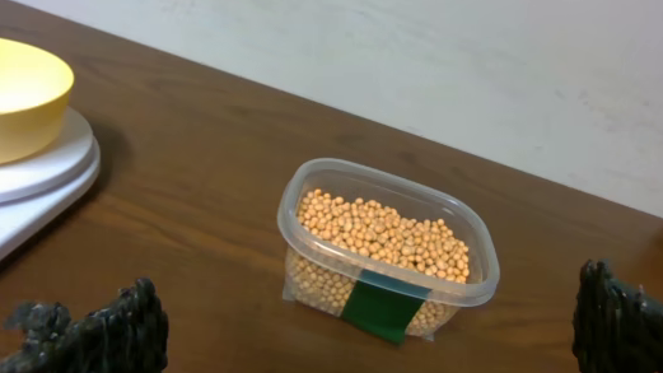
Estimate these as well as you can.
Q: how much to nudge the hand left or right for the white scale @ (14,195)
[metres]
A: It comes to 0.222 metres to the left.
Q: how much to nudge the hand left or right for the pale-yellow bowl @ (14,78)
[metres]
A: It comes to 0.266 metres to the left.
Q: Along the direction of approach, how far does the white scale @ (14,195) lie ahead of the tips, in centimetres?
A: Roughly 15.8 centimetres ahead of the tips.
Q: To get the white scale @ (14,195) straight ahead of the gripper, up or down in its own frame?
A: Go down.
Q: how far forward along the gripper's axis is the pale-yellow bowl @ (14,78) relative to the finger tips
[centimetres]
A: Still 24.0 centimetres.
